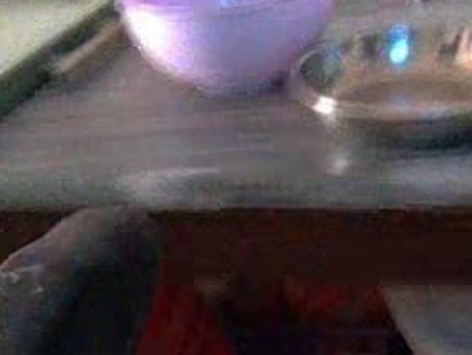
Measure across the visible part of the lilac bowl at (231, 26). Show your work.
Real span ≈ 12.0 cm
Endpoints: (131, 38), (331, 15)
Apparent span = √((331 − 131)² + (38 − 15)²) = 201 px
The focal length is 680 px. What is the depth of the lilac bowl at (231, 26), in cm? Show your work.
Depth = focal length × real span ÷ apparent span = 680 × 12.0 ÷ 201 = 40.6 cm
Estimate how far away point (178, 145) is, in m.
0.358
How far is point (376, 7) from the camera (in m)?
0.549
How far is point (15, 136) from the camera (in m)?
0.384
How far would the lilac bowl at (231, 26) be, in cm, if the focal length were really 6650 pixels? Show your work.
Depth = focal length × real span ÷ apparent span = 6650 × 12.0 ÷ 201 = 397.0 cm
